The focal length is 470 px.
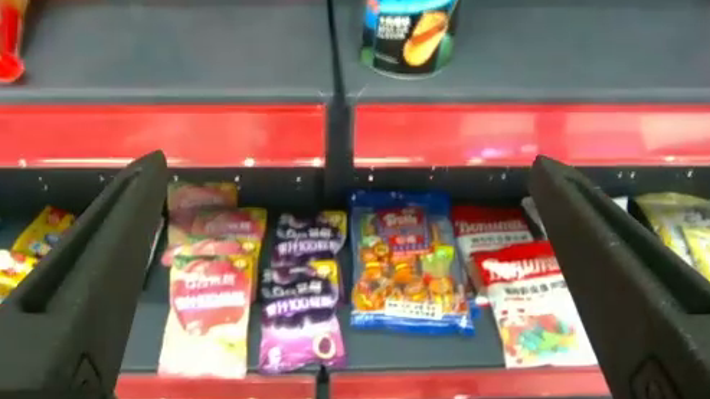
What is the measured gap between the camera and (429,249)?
69.2 cm

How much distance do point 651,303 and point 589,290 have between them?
0.76 inches

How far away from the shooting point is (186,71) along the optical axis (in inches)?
12.26

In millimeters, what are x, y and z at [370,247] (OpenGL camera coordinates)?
(22, -68, -688)

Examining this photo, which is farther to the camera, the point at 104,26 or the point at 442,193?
the point at 442,193

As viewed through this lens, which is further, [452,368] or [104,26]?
[452,368]

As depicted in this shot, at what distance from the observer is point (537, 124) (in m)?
0.313

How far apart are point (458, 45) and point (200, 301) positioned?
0.455 metres

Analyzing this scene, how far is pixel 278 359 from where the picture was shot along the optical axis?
0.591m

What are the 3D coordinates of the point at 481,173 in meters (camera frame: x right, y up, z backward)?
(0.204, 0.042, -0.785)

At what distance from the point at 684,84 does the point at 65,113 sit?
41.2 centimetres

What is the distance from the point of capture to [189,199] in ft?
2.428

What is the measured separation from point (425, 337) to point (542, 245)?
22.5cm

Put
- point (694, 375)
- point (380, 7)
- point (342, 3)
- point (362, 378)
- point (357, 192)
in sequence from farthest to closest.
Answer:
point (357, 192)
point (362, 378)
point (342, 3)
point (380, 7)
point (694, 375)

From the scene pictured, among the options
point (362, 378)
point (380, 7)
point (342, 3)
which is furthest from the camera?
point (362, 378)

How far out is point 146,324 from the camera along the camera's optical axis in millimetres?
621

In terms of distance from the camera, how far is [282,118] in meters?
0.294

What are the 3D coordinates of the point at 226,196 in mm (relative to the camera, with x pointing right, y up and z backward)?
(-206, 4, -749)

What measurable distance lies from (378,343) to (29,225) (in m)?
0.591

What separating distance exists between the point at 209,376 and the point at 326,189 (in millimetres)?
331

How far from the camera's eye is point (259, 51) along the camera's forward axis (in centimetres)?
33.9

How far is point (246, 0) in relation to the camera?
0.404 meters

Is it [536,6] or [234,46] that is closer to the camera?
[234,46]
